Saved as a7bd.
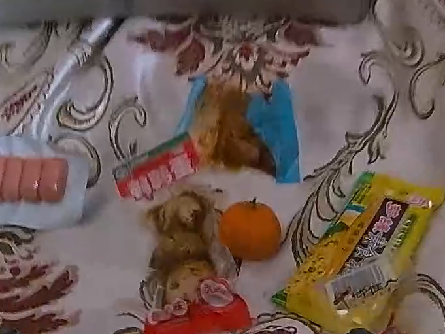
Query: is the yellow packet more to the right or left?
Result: Right
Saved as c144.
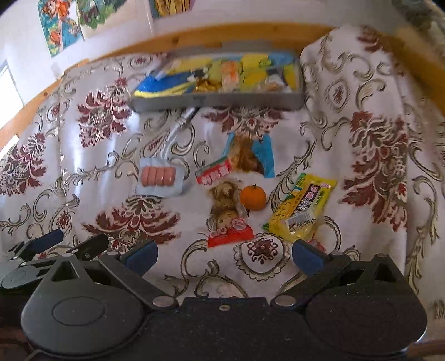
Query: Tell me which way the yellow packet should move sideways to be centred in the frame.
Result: Left
